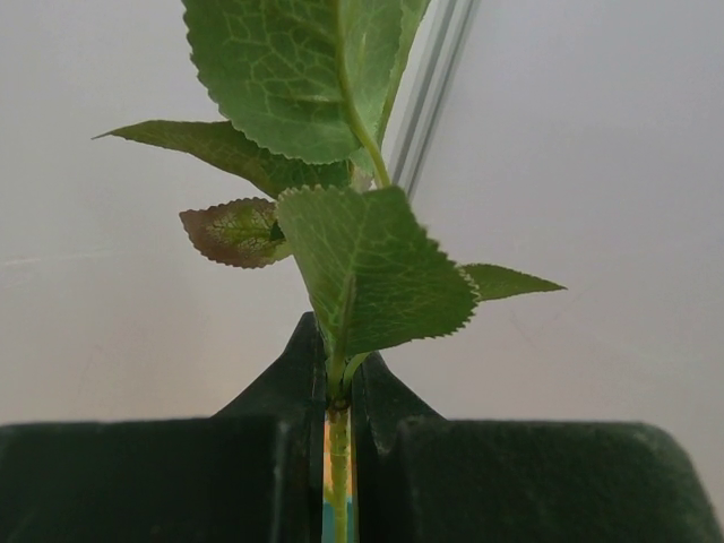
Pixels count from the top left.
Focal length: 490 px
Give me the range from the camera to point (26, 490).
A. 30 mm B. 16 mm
A
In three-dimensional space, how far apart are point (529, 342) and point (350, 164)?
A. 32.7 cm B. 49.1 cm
B
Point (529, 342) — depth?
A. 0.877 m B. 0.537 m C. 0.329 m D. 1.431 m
B
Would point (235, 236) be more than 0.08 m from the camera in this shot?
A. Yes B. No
A
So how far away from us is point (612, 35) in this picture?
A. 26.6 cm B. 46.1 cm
B
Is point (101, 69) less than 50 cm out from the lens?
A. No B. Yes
B
